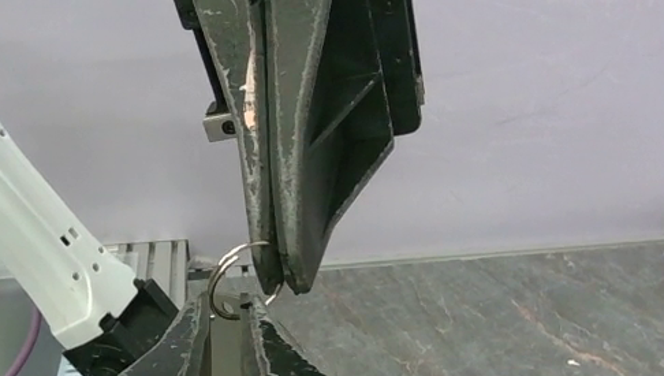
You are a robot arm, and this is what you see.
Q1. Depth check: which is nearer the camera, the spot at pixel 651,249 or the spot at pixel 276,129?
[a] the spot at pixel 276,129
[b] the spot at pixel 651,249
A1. a

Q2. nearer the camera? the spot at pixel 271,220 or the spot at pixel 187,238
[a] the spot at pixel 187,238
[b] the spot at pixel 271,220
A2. b

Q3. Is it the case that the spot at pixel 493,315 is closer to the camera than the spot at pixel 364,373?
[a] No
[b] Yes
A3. a

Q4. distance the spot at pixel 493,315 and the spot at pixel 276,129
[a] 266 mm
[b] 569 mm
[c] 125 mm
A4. b

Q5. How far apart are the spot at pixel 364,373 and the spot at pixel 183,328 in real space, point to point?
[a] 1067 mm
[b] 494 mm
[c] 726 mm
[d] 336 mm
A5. b

